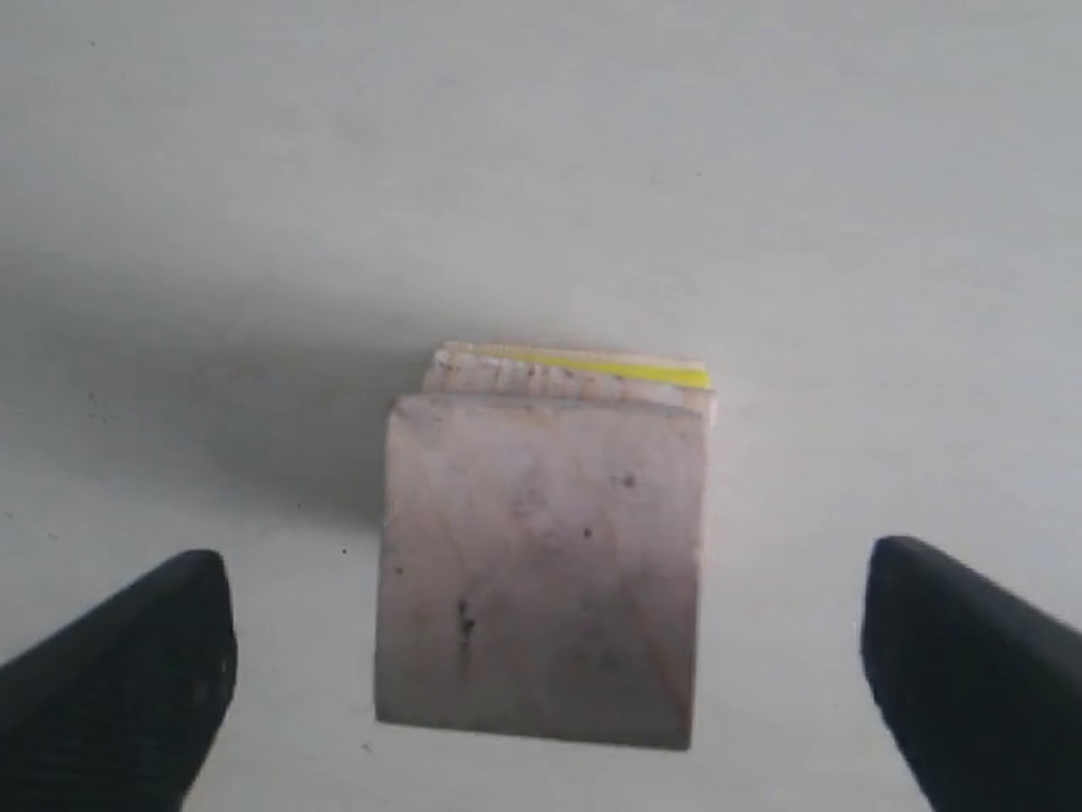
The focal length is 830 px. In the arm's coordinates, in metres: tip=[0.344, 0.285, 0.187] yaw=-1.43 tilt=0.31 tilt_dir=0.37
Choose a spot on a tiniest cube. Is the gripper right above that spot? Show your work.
Tiniest cube: at (538, 565)
Spot straight below the gripper: (549, 607)
Error right in the picture ≈ -0.001 m
Error up in the picture ≈ 0.010 m
Picture right, in the arm's axes = (cos(yaw), sin(yaw)) = (cos(-1.43), sin(-1.43)) = (0.140, -0.990)
Picture up, in the arm's axes = (-sin(yaw), cos(yaw)) = (0.990, 0.140)
Move = error right * picture right + error up * picture up = -0.001 * (0.140, -0.990) + 0.010 * (0.990, 0.140) = (0.010, 0.002) m
Goal = tip + move = (0.344, 0.285) + (0.010, 0.002) = (0.354, 0.287) m
Distance to move = sqrt(0.010^2 + 0.002^2) = 0.010 m
Lined up (within 0.02 m)? 0.010 < 0.02, so yes
